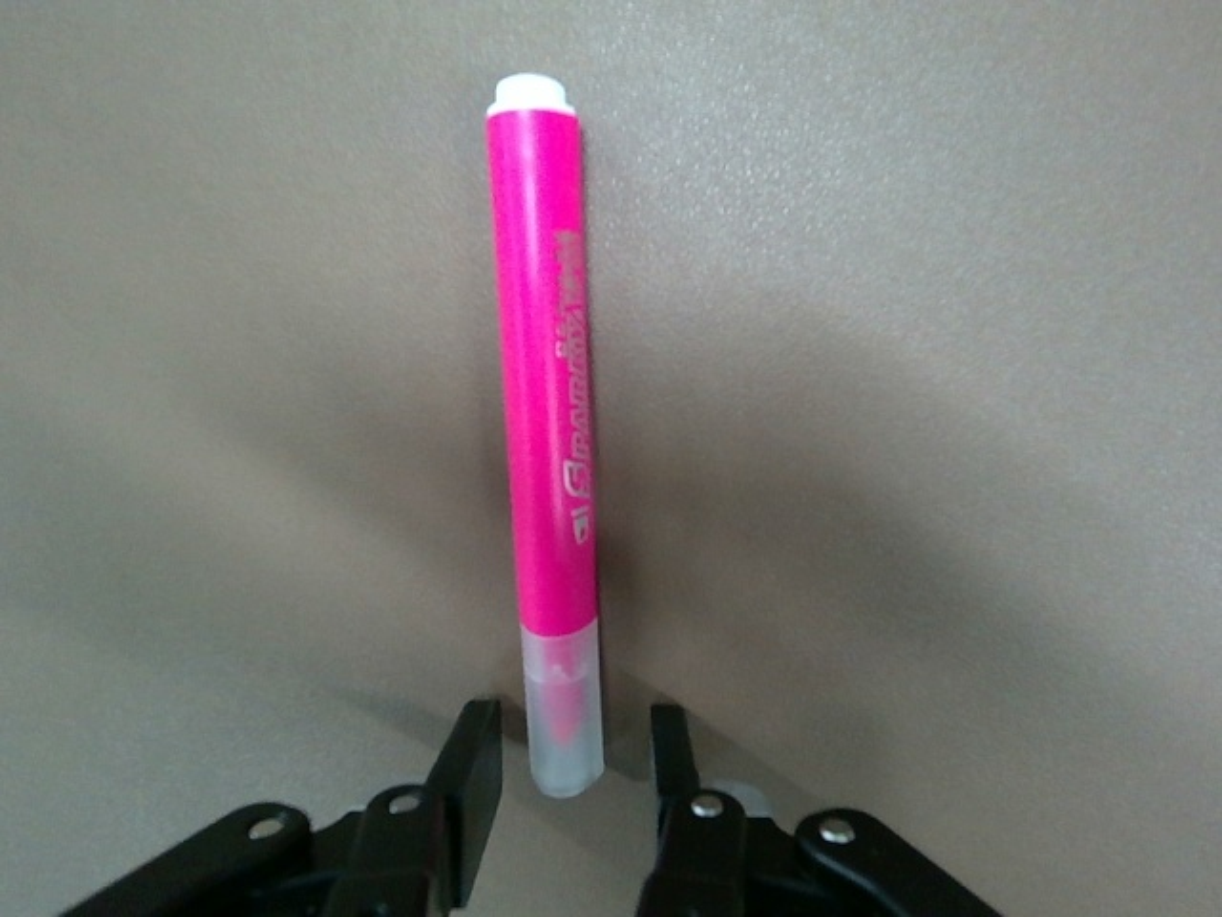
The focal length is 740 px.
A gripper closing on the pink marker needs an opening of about 0.015m.
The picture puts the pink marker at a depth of 0.125m.
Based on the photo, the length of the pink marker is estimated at 0.133m.
